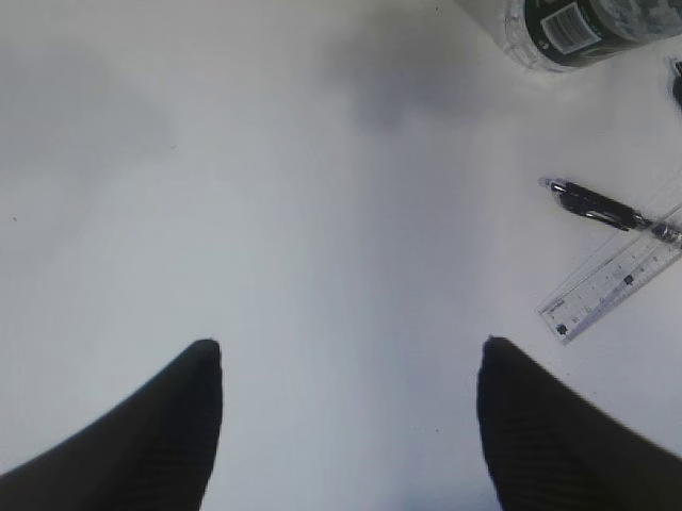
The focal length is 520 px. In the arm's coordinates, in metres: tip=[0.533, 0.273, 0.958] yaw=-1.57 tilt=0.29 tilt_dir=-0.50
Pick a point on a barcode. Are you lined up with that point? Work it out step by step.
Barcode: at (569, 32)
Going straight down, the gripper lands at: (301, 256)
Offset right in the picture: about 0.122 m
Offset up in the picture: about 0.113 m
Picture right, in the arm's axes = (cos(yaw), sin(yaw)) = (cos(-1.57), sin(-1.57)) = (0.001, -1.000)
Picture up, in the arm's axes = (-sin(yaw), cos(yaw)) = (1.000, 0.001)
Move = offset right * picture right + offset up * picture up = 0.122 * (0.001, -1.000) + 0.113 * (1.000, 0.001) = (0.113, -0.122) m
Target = tip + move = (0.533, 0.273) + (0.113, -0.122) = (0.646, 0.151) m
Length of the move = sqrt(0.113^2 + (-0.122)^2) = 0.166 m
Lined up (within 0.02 m)? 0.166 >= 0.02, so no
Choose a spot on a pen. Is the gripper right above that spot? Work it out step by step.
Pen: at (577, 199)
Going straight down, the gripper lands at: (301, 256)
Offset right in the picture: about 0.163 m
Offset up in the picture: about 0.033 m
Picture right, in the arm's axes = (cos(yaw), sin(yaw)) = (cos(-1.57), sin(-1.57)) = (0.001, -1.000)
Picture up, in the arm's axes = (-sin(yaw), cos(yaw)) = (1.000, 0.001)
Move = offset right * picture right + offset up * picture up = 0.163 * (0.001, -1.000) + 0.033 * (1.000, 0.001) = (0.033, -0.163) m
Target = tip + move = (0.533, 0.273) + (0.033, -0.163) = (0.566, 0.110) m
Length of the move = sqrt(0.033^2 + (-0.163)^2) = 0.166 m
Lined up (within 0.02 m)? 0.166 >= 0.02, so no
